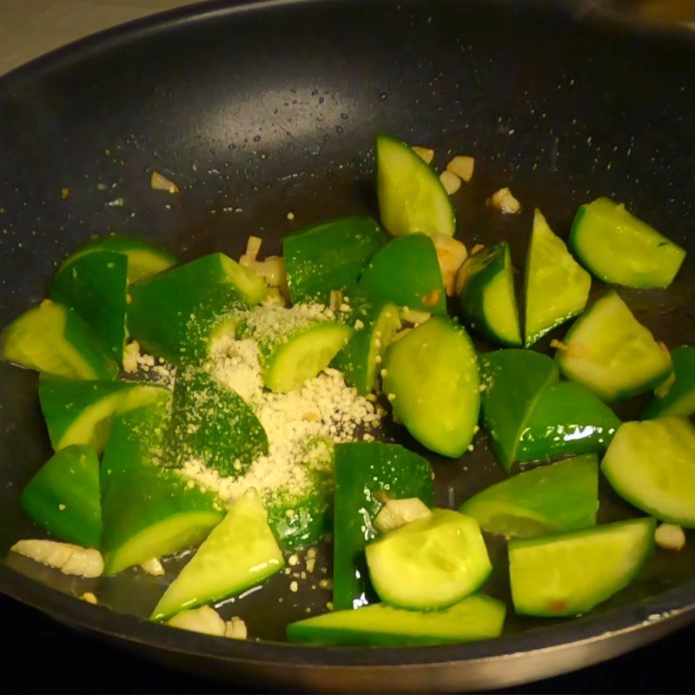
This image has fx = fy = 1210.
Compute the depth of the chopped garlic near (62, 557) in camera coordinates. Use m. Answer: 0.335
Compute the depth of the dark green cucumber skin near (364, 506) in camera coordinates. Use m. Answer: 0.328
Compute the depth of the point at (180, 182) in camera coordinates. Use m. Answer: 0.424
